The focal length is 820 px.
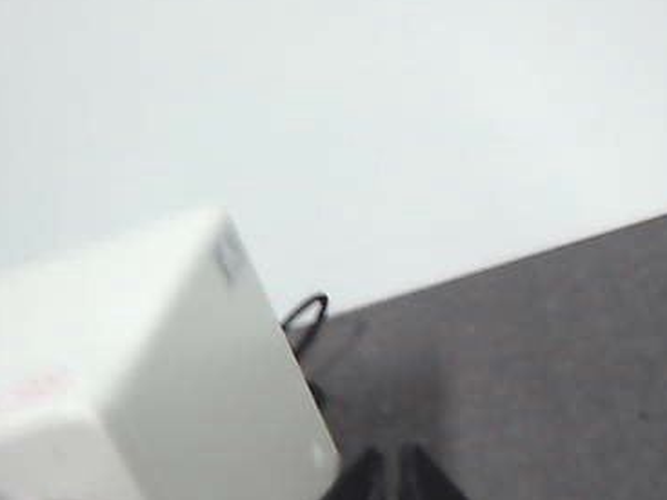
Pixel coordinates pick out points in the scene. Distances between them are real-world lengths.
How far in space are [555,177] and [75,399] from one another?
0.545 metres

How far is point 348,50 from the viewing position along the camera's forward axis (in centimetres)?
70.7

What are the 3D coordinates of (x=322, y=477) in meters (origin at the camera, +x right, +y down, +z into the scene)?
(-0.006, 0.131, 0.469)

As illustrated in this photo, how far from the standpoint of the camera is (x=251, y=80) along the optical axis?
0.727 meters

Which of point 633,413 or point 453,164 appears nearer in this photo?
point 633,413

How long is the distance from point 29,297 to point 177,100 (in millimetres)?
354

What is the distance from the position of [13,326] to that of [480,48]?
18.03 inches

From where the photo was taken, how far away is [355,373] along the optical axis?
0.672m

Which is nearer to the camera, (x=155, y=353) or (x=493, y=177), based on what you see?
(x=155, y=353)

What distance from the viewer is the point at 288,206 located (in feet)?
2.518

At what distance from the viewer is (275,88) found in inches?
28.61

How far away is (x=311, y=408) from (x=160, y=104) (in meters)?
0.366

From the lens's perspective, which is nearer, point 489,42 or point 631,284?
point 631,284

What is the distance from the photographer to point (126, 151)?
2.508 ft

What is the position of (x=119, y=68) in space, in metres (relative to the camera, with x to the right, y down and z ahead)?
(-0.186, -0.158, 0.736)

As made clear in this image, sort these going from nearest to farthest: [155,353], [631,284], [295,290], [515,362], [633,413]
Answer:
[155,353], [633,413], [515,362], [631,284], [295,290]

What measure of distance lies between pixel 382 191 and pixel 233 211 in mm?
141

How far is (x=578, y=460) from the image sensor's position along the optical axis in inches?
18.49

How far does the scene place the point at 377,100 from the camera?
72.1 centimetres

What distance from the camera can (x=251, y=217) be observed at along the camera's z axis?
775 mm

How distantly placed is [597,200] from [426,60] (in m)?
0.201

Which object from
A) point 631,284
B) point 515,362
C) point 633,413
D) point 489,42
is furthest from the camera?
point 489,42

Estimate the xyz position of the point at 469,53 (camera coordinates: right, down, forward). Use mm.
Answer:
(116, -167, 697)
